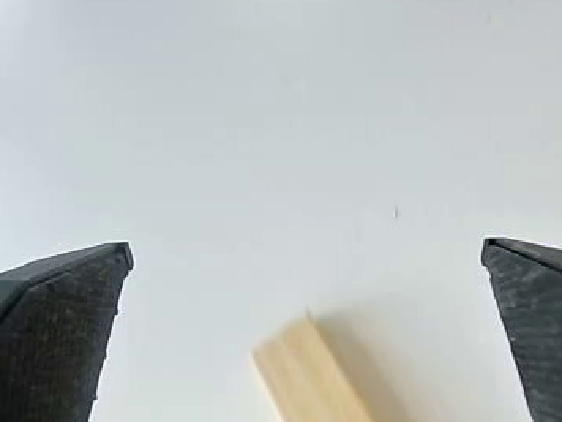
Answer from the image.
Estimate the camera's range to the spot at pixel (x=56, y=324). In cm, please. roughly 7.4 centimetres
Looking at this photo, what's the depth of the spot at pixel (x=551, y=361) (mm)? roughly 74 millimetres
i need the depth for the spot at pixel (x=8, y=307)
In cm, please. roughly 6.6 centimetres
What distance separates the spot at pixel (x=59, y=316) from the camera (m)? roughly 0.075 metres
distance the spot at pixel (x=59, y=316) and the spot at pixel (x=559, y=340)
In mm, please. roughly 77 millimetres
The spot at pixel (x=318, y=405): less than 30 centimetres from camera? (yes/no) yes
